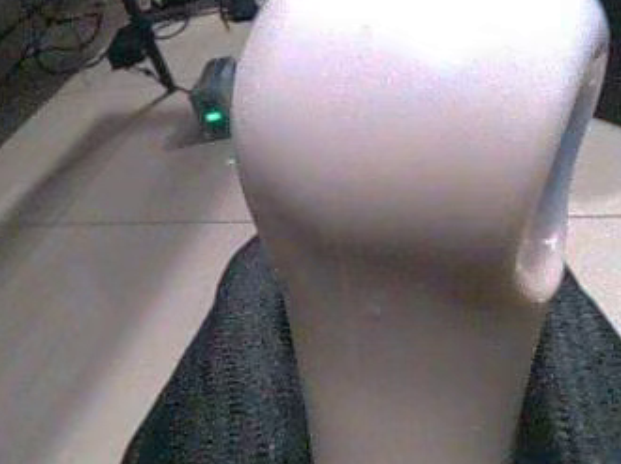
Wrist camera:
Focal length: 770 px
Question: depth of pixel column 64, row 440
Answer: 37.3in

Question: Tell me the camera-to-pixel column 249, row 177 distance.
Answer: 2.4in

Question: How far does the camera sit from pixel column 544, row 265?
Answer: 2.4in

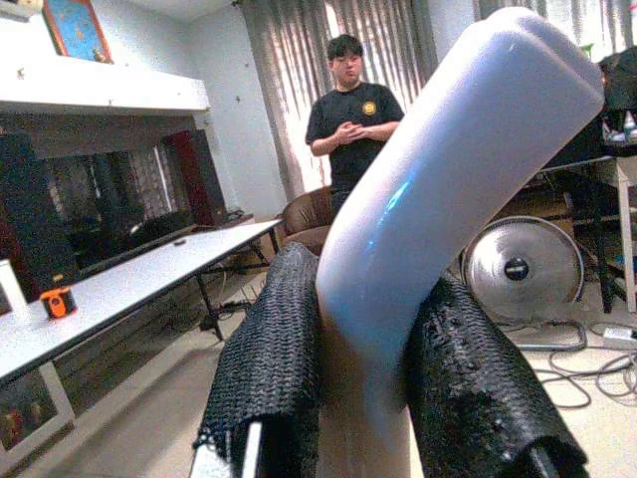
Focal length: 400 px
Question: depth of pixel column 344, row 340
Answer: 2.9in

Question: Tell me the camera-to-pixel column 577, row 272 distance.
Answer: 55.1in

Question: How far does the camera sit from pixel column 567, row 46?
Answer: 2.6in

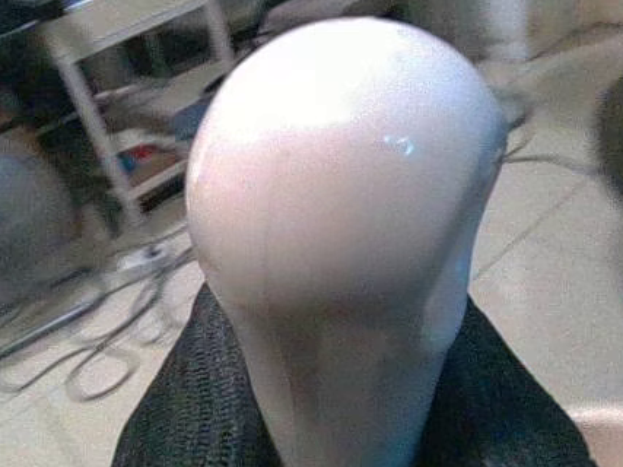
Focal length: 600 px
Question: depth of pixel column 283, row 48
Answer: 2.6in

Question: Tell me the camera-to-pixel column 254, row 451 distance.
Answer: 2.4in

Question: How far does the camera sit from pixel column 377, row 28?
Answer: 2.7in

